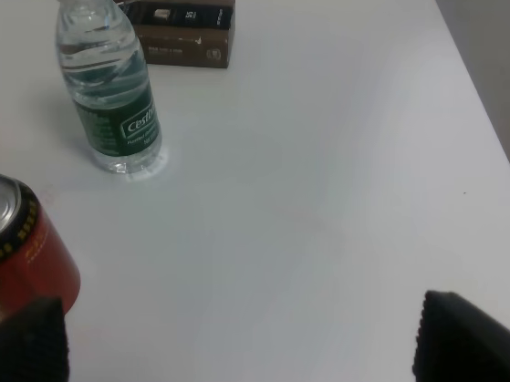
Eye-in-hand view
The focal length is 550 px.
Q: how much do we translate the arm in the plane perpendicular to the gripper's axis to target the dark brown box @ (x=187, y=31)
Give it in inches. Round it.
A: 2 inches to the left, 1 inch up.
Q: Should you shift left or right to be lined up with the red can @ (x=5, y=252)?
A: Left.
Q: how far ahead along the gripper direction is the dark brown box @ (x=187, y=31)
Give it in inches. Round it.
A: 17 inches.
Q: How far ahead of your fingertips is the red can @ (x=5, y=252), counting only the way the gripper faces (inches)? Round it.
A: 7 inches.
